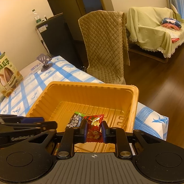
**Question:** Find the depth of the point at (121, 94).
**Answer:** 9.4 in

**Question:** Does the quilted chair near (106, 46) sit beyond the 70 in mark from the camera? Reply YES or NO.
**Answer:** NO

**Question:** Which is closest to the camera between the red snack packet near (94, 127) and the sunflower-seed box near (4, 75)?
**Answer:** The red snack packet

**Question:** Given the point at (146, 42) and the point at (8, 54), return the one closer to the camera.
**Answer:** The point at (8, 54)

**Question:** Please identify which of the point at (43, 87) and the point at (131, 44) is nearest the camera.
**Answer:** The point at (43, 87)

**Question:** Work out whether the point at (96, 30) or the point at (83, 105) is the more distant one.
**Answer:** The point at (96, 30)

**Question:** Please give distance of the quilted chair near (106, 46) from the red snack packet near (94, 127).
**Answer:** 29.7 in

